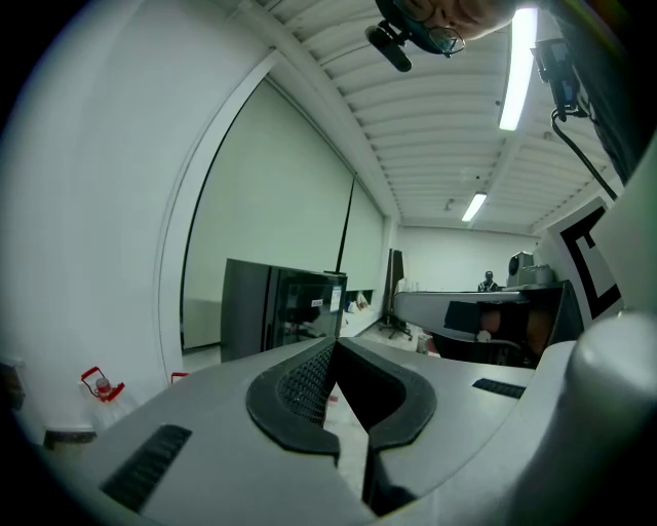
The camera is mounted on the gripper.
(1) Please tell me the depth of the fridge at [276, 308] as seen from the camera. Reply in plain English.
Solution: Roughly 41 cm from the viewpoint.
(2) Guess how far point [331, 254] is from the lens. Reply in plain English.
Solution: I'd say 189 cm.
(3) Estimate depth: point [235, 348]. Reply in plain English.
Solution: 52 cm from the camera.
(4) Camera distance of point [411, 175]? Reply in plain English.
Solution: Depth: 233 cm.
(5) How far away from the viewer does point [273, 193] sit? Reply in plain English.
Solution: About 114 cm.
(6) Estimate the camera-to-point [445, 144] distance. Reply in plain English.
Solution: Somewhere near 148 cm.
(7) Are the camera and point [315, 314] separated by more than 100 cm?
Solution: no
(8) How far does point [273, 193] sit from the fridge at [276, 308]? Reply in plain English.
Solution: 104 cm
